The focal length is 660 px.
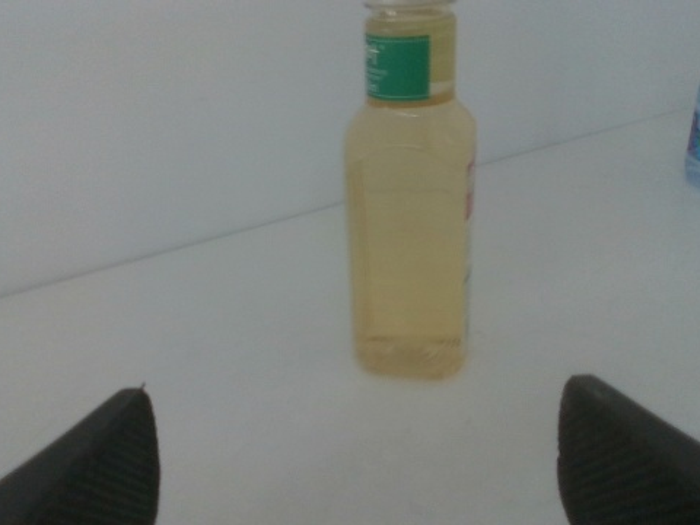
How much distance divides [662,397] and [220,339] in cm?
24.5

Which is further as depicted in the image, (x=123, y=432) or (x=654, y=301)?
(x=654, y=301)

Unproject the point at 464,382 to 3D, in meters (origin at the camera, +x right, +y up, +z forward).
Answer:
(0.061, -0.064, 0.352)

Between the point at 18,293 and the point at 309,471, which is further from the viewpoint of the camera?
the point at 18,293

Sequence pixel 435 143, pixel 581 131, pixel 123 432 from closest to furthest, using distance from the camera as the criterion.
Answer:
pixel 123 432, pixel 435 143, pixel 581 131

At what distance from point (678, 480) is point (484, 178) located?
0.51m

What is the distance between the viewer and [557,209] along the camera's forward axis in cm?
51.5

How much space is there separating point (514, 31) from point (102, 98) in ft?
1.11

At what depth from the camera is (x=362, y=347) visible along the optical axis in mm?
359

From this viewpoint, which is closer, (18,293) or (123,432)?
(123,432)

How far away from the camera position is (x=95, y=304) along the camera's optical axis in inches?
17.64

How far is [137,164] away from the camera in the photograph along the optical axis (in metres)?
0.47

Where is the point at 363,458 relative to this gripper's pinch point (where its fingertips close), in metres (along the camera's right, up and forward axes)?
(0.004, -0.063, 0.191)

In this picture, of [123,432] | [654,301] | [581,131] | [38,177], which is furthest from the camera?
[581,131]

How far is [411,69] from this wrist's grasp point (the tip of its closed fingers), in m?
0.20

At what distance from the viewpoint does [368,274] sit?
1.088 ft

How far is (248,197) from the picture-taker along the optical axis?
528 mm

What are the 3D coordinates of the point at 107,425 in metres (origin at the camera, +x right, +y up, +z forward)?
(-0.037, -0.024, 0.099)

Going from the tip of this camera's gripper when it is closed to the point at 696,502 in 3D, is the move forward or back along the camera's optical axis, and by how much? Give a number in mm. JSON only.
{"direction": "back", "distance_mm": 41}

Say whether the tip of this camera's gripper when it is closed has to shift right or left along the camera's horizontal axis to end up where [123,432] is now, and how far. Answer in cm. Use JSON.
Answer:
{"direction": "left", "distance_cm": 3.7}

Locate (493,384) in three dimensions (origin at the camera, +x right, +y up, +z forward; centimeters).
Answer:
(7.6, -6.4, 34.9)

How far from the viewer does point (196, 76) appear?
1.524 ft

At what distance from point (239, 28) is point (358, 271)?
0.23 metres

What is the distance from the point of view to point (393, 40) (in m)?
0.28

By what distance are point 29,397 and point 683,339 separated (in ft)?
1.19

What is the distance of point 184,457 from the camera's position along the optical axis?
0.32 m

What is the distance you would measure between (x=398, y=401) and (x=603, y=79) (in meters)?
0.44
